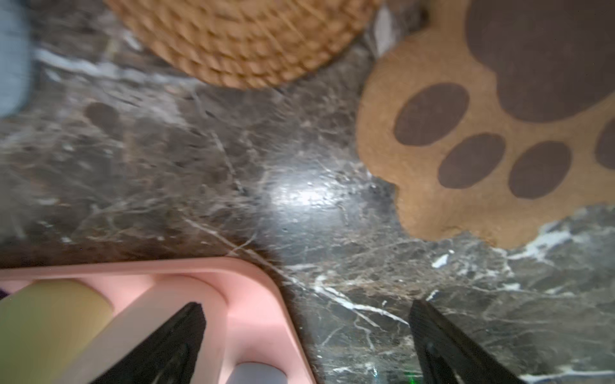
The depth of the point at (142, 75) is 0.086 metres.
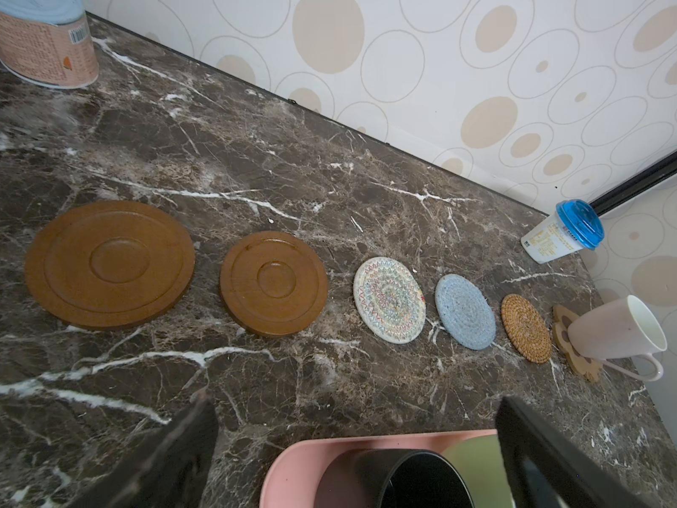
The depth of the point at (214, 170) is 0.341 metres.
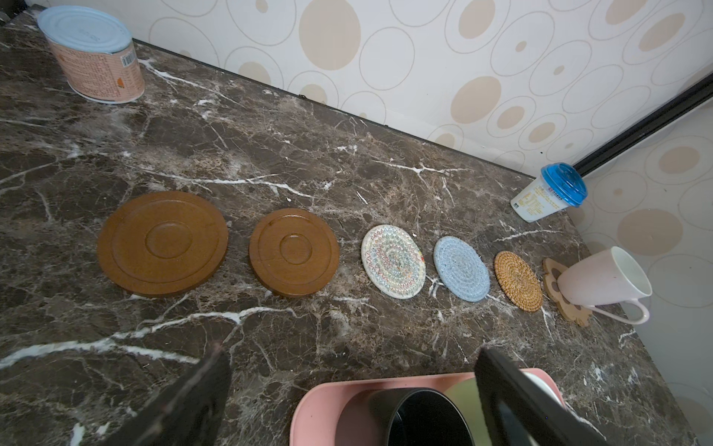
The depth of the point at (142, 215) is 0.257 metres.
